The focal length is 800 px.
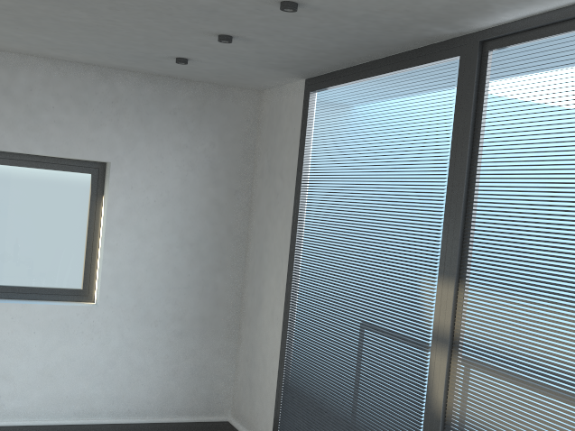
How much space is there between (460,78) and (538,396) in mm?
1574

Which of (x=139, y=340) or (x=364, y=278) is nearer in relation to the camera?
(x=364, y=278)

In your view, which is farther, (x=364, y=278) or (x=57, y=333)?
(x=57, y=333)

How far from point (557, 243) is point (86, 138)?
3.87 metres

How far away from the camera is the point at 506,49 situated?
143 inches

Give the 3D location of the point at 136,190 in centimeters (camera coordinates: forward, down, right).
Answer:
(617, -19, -116)

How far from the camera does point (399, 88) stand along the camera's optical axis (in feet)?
14.6

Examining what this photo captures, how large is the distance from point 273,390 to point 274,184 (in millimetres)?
1534

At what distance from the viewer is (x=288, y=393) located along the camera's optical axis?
5505mm

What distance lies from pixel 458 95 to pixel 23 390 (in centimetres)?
390

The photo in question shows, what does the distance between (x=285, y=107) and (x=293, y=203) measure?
776 mm

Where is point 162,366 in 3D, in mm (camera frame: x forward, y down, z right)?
(6305, 1194, -983)

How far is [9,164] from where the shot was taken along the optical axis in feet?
19.7

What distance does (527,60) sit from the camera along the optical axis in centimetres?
350

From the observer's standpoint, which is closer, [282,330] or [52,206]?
[282,330]

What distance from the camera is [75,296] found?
622 centimetres

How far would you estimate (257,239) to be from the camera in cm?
630

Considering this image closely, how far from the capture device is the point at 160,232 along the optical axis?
6.25 m

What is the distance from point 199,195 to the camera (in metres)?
6.36

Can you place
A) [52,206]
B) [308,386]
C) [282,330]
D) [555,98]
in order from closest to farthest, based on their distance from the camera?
[555,98]
[308,386]
[282,330]
[52,206]

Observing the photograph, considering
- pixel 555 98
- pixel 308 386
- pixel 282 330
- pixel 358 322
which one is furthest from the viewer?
pixel 282 330

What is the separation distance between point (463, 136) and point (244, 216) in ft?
9.68

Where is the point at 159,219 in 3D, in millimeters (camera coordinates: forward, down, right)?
(6245, 33, -997)
